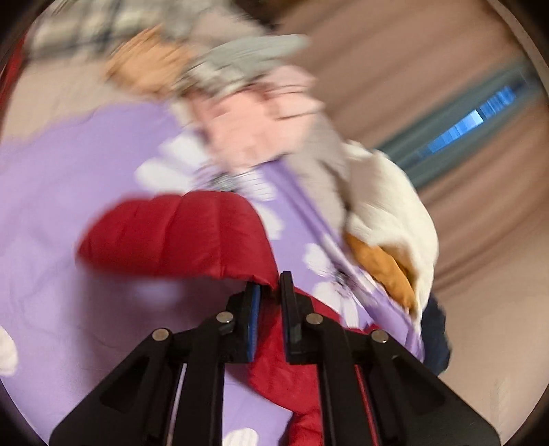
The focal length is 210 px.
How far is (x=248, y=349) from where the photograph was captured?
66 mm

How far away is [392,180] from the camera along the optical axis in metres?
0.371

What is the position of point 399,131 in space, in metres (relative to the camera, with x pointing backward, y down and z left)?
(-0.871, -0.483, -0.638)

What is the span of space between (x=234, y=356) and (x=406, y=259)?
48.0 centimetres

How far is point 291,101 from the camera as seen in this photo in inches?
13.08

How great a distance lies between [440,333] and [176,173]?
0.878 meters

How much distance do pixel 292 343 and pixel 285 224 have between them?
348mm

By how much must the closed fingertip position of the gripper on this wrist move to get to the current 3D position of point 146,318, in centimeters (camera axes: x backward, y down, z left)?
(-3.4, 5.7, 12.6)

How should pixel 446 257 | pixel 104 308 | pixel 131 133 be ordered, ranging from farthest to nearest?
pixel 446 257 > pixel 131 133 > pixel 104 308

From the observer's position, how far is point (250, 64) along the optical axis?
0.263m

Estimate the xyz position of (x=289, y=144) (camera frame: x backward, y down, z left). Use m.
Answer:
(-0.367, -0.147, -0.026)

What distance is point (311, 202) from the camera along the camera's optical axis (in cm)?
43.5

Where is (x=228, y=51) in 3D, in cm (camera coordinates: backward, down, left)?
(-28.3, -32.0, 8.6)

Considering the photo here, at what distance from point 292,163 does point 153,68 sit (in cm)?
37.6

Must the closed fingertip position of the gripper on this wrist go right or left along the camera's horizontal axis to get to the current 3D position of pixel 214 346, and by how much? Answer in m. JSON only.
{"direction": "left", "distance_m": 0.019}

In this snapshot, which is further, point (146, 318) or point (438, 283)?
point (438, 283)

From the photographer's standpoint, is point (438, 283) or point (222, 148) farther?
point (438, 283)

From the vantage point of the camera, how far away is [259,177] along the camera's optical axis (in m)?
0.389

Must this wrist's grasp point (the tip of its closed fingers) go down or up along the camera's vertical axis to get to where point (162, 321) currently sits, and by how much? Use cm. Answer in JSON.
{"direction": "down", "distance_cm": 6.1}

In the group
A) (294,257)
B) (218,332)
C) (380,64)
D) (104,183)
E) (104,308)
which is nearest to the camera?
(218,332)

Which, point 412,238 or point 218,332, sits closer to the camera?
point 218,332

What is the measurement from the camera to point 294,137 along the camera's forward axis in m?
0.373

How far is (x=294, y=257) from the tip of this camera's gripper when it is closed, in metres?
0.253

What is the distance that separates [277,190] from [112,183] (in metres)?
0.310

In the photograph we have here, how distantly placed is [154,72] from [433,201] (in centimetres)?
134.0

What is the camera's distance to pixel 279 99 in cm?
30.8

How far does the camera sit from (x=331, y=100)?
3.073ft
